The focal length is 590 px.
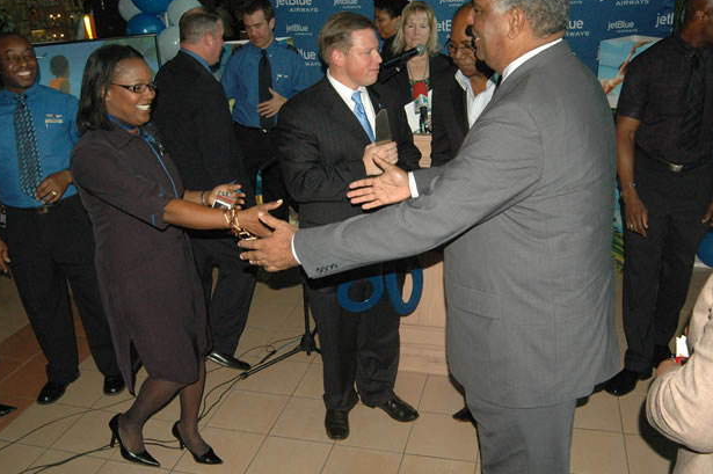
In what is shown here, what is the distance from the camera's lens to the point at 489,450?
2019 millimetres

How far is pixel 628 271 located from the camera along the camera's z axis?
323cm

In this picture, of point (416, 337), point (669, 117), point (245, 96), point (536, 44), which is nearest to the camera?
point (536, 44)

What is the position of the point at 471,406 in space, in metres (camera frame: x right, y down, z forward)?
(0.40, 0.58, 2.01)

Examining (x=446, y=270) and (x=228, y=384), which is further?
(x=228, y=384)

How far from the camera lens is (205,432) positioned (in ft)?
10.4

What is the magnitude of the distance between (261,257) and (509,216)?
34.7 inches

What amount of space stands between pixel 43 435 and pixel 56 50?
3020 mm

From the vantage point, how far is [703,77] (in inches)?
116

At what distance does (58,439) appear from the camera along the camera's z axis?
321 centimetres

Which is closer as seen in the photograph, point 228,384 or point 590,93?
point 590,93

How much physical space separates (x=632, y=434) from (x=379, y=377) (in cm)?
132

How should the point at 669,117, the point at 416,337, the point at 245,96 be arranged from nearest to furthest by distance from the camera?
the point at 669,117 → the point at 416,337 → the point at 245,96

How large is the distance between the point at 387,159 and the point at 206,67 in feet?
5.82

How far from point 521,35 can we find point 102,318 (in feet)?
9.63

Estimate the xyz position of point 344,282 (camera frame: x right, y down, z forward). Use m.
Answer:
(-0.05, 0.22, 2.82)

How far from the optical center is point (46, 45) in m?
4.70

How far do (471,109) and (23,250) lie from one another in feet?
8.40

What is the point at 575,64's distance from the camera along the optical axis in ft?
5.59

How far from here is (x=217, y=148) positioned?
11.5ft

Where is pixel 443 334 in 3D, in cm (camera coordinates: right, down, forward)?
(52, 58, 347)

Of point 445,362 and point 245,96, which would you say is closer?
point 445,362

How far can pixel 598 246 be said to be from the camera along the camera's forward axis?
1756mm
